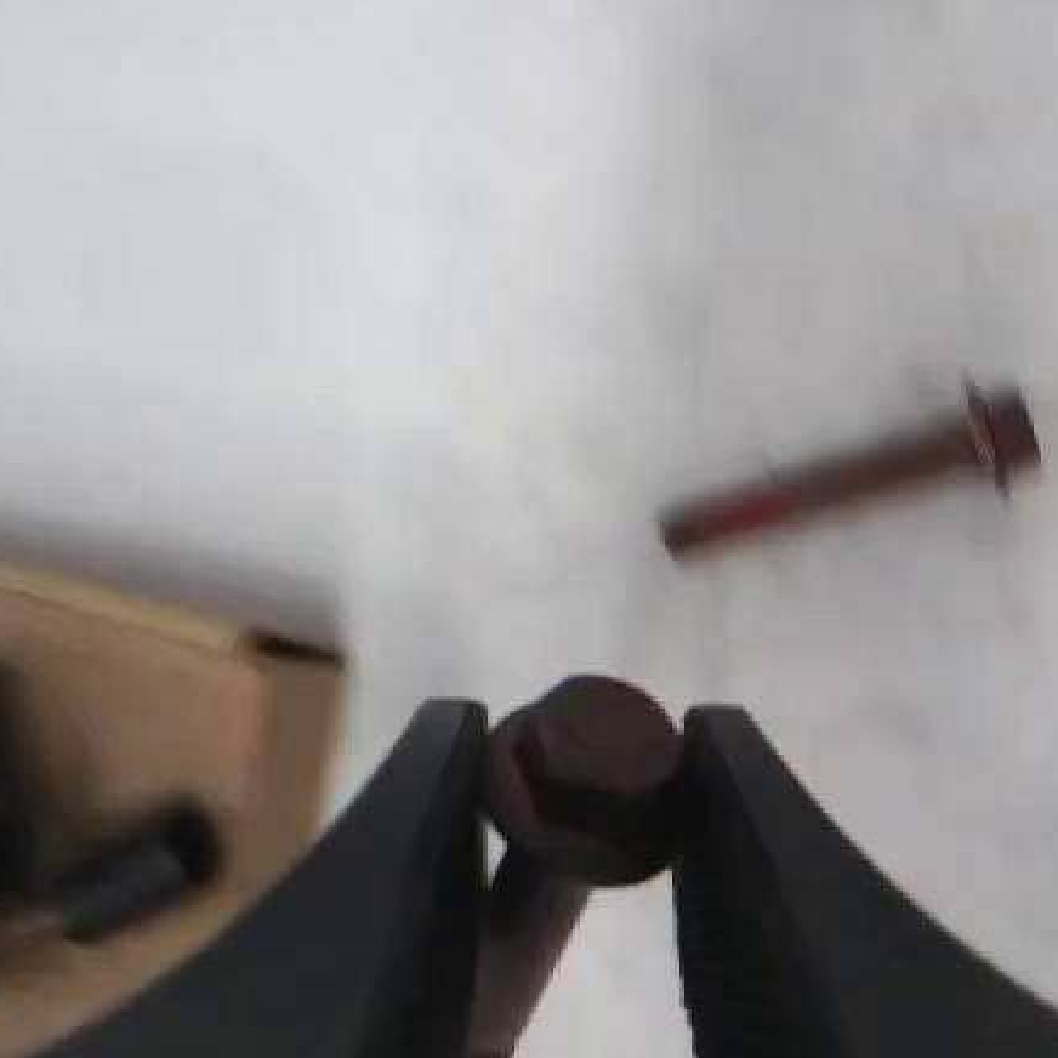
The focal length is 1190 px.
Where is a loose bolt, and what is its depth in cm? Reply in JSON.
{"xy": [860, 471], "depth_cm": 23.8}
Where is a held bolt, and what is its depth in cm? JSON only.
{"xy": [581, 777], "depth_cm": 10.8}
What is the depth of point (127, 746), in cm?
29.0
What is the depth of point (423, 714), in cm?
10.9
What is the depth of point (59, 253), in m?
0.311
